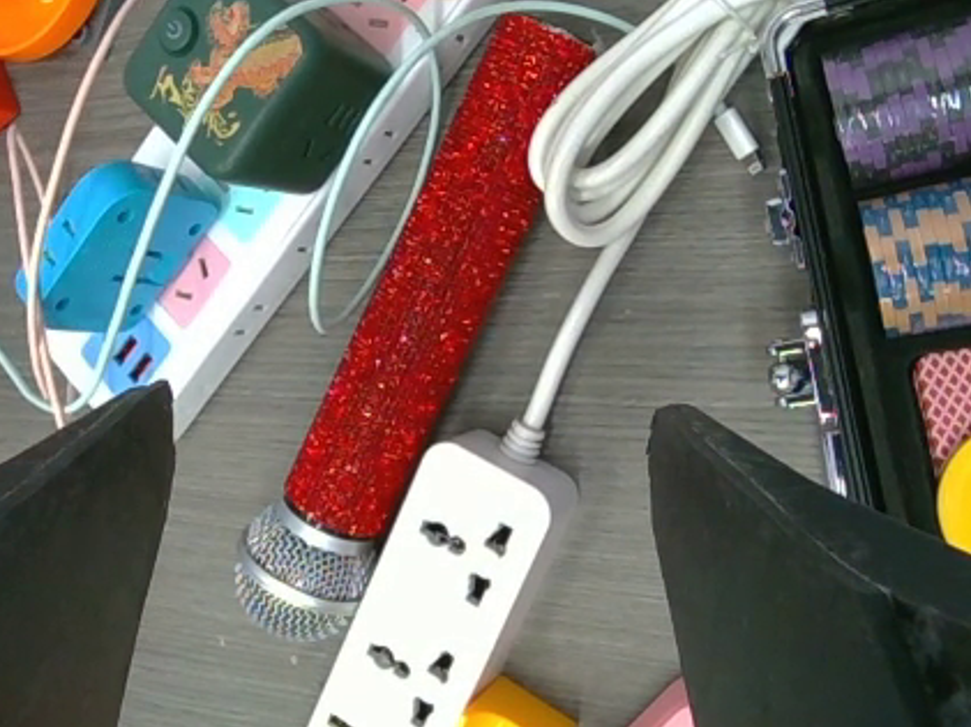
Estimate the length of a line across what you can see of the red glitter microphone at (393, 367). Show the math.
True size ~ 22.2 cm
Endpoints: (272, 630), (550, 29)
Size in the image = sqrt((550 - 272)**2 + (630 - 29)**2) = 662 px
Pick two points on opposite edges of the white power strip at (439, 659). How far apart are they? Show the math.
True size ~ 5.1 cm
Endpoints: (354, 621), (488, 682)
Size in the image = sqrt((488 - 354)**2 + (682 - 621)**2) = 147 px
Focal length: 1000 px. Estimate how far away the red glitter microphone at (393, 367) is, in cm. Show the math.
Depth = focal length * true size / size in the image = 1000 * 22.2 / 662 = 33.5 cm
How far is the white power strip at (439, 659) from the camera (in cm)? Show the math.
Depth = focal length * true size / size in the image = 1000 * 5.1 / 147 = 34.7 cm
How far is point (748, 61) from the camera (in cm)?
30.7
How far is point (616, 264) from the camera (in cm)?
33.2
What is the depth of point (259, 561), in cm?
34.5
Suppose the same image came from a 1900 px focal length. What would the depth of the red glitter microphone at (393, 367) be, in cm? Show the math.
Depth = focal length * true size / size in the image = 1900 * 22.2 / 662 = 63.7 cm
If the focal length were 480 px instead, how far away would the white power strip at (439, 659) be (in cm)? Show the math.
Depth = focal length * true size / size in the image = 480 * 5.1 / 147 = 16.7 cm
